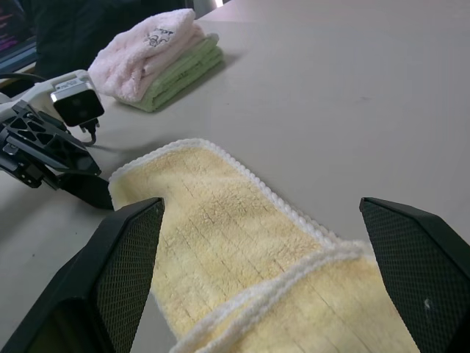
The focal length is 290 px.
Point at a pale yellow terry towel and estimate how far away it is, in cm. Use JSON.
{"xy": [245, 264], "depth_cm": 19.7}
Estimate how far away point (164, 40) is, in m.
0.408
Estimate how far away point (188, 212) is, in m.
0.243
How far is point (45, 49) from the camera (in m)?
0.726
